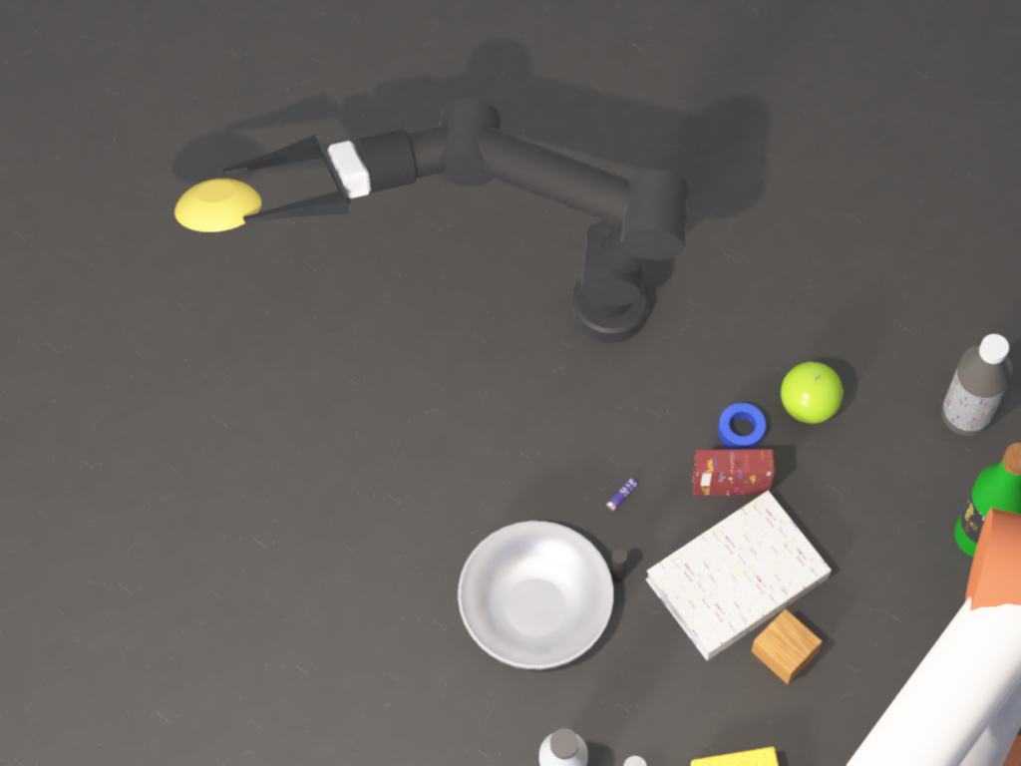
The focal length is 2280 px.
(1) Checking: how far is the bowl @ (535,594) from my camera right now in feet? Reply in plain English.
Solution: The range from the camera to the bowl @ (535,594) is 8.5 ft.
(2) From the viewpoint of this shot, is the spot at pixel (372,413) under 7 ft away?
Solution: No
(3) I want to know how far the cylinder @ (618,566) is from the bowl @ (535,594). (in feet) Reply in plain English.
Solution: Taking depth into account, the cylinder @ (618,566) and the bowl @ (535,594) are 0.4 ft apart.
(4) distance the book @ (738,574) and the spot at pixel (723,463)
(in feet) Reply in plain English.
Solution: Going straight from the book @ (738,574) to the spot at pixel (723,463) covers 0.4 ft.
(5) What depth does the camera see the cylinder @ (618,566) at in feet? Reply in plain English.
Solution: From where the picture was taken, the cylinder @ (618,566) is about 8.4 ft away.
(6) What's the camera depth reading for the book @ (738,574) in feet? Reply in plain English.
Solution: Seen from the camera, the book @ (738,574) lies at a depth of 8.5 ft.
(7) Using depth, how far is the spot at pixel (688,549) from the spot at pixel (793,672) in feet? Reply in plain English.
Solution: The Euclidean distance from the spot at pixel (688,549) to the spot at pixel (793,672) measures 0.6 ft.
